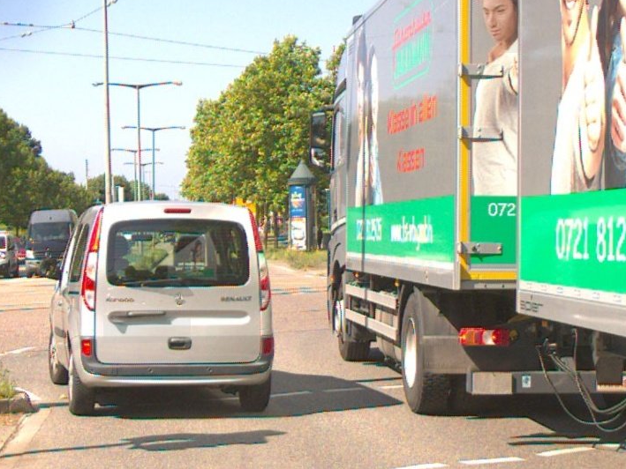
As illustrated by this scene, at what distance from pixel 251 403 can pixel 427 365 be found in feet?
5.07

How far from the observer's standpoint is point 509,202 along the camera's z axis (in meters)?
10.2

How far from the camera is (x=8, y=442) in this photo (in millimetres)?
10522

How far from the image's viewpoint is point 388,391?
1399cm

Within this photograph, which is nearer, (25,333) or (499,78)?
(499,78)

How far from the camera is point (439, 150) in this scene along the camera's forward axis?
34.0 feet

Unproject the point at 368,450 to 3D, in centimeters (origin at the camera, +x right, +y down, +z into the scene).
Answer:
(40, 148, 1032)

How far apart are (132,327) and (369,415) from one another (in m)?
2.17

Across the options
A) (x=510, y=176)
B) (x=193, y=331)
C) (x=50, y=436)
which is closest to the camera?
(x=510, y=176)

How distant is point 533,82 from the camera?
1026cm

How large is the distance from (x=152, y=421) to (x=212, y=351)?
766 mm

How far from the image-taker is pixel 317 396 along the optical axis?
13.6m

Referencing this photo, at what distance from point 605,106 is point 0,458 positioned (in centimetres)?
495

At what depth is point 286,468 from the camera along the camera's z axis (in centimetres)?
929

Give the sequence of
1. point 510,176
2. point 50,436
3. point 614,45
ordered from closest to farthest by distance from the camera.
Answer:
point 614,45
point 510,176
point 50,436

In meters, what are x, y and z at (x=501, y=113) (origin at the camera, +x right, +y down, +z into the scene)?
(1.33, -0.82, 10.23)

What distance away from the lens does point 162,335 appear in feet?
38.5

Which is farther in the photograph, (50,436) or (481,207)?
(50,436)

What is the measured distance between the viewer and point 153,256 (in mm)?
11588

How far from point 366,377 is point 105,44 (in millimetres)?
34263

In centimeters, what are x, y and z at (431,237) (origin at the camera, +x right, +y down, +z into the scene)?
(83, 2, 1011)

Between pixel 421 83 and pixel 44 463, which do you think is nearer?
pixel 44 463

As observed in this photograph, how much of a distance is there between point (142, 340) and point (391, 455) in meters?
2.51
